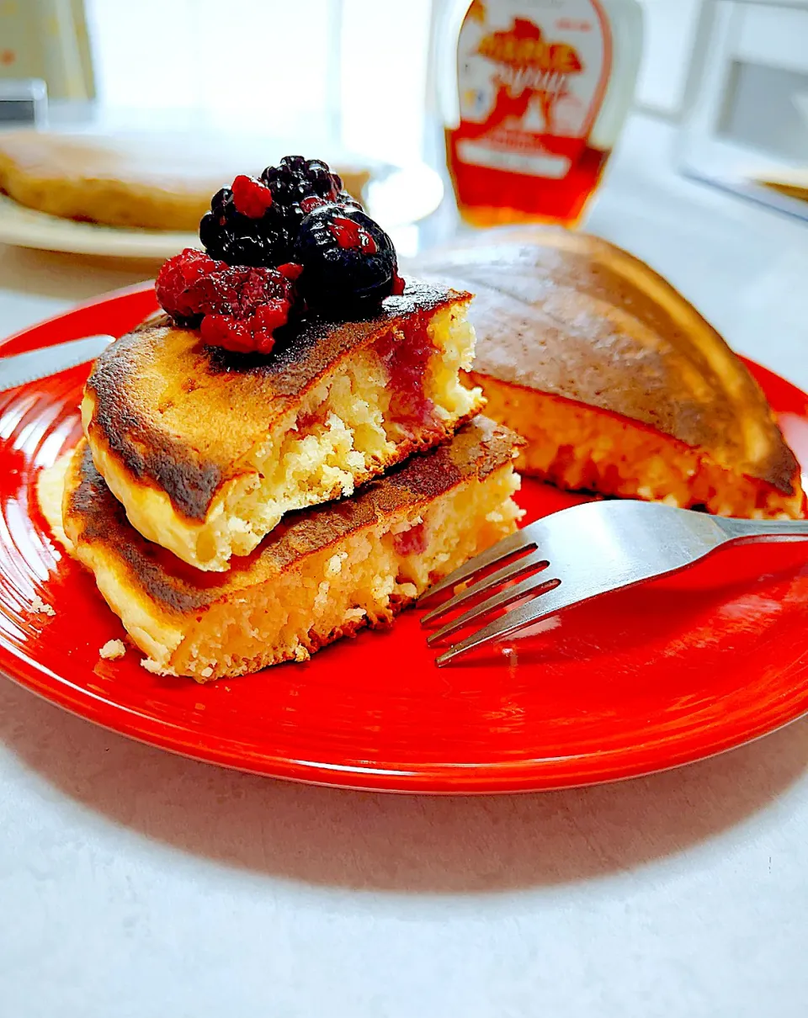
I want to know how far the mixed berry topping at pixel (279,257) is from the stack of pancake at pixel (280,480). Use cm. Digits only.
5.5
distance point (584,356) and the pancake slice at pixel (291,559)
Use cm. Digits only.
12.0
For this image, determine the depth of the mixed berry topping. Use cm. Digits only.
33.8
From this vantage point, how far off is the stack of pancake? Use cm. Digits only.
32.0
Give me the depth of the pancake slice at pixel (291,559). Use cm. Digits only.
31.7
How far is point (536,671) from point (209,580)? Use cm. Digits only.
7.3
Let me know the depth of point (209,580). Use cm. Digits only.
31.0
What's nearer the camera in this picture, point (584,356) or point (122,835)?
point (122,835)
